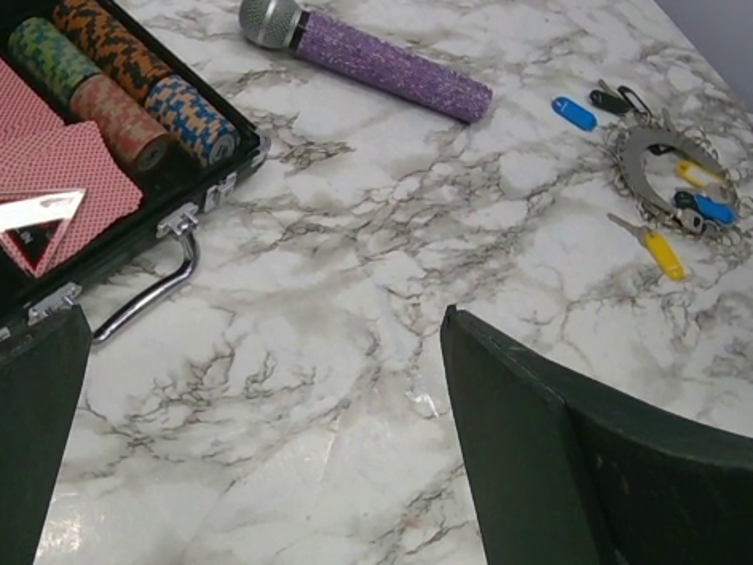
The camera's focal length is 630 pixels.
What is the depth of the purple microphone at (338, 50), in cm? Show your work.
Real span: about 23.9 cm
Endpoints: (240, 5), (483, 116)
Span in the image = sqrt((483 - 240)^2 + (116 - 5)^2) = 267 px
Distance = focal length * real span / span in the image = 630 * 23.9 / 267 = 56.4 cm
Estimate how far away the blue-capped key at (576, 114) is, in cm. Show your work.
Real span: about 4.8 cm
Endpoints: (554, 99), (594, 126)
Span in the image = sqrt((594 - 554)^2 + (126 - 99)^2) = 48 px
Distance = focal length * real span / span in the image = 630 * 4.8 / 48 = 63.0 cm
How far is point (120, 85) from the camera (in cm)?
46.3
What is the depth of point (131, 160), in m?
0.42
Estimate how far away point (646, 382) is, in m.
0.48
